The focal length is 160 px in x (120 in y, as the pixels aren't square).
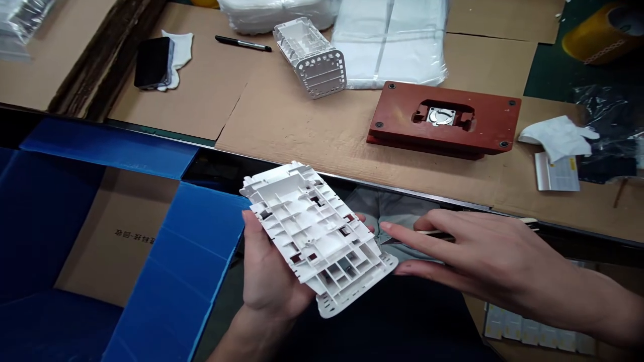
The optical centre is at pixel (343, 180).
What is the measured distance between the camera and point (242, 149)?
1.060ft

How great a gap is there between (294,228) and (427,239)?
0.12 m

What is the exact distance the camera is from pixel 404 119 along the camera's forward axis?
248mm

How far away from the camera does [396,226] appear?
0.508 ft

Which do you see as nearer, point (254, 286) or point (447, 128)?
point (254, 286)

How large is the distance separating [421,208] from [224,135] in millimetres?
463

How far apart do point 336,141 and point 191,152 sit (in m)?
0.34

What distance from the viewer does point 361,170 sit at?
30.3 cm

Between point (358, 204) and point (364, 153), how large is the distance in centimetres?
19.1

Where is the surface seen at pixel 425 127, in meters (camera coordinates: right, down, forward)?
(0.124, -0.106, 0.244)

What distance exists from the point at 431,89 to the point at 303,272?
0.36 meters

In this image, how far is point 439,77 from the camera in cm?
30.2

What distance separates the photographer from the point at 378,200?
16.67 inches

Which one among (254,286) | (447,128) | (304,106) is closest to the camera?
(254,286)

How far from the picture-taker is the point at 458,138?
241 millimetres

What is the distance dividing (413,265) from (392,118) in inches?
10.00

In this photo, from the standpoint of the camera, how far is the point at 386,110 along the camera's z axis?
0.25 metres

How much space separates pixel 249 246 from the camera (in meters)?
0.14

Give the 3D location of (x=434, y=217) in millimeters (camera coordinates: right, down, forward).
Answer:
(81, 43, 142)

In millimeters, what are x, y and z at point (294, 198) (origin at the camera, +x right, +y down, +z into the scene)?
(-55, 27, 183)

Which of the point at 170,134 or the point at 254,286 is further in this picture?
the point at 170,134

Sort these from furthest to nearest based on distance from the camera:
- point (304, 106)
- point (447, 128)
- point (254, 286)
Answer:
point (304, 106) → point (447, 128) → point (254, 286)
